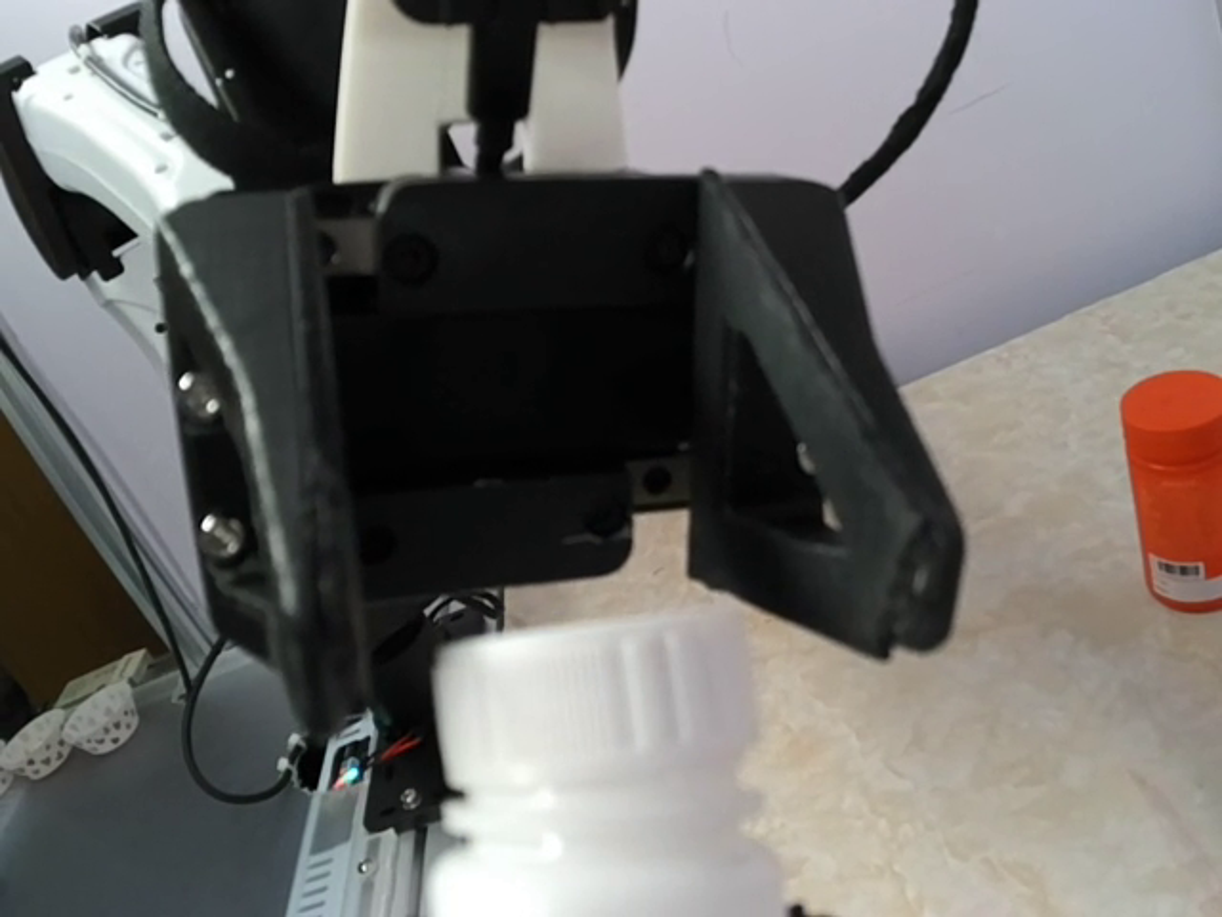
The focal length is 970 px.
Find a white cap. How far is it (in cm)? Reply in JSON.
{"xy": [631, 698], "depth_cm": 9.6}
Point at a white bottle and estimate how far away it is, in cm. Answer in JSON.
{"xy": [596, 744], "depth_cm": 9.4}
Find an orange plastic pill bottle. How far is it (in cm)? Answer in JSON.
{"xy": [1173, 411], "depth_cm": 39.3}
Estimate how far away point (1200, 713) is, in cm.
37.8
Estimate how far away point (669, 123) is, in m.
0.690
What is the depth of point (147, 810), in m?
0.650
